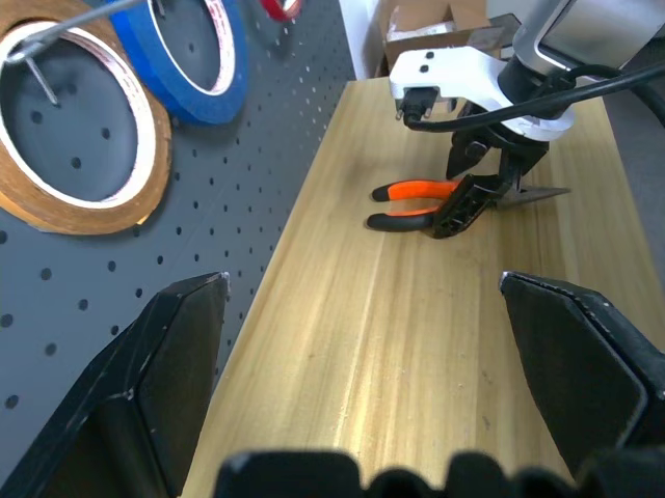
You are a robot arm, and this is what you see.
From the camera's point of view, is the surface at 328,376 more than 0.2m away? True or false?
true
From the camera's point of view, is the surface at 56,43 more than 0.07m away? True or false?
true
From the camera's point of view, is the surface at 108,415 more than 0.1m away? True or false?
false
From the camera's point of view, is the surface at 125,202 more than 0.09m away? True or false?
true
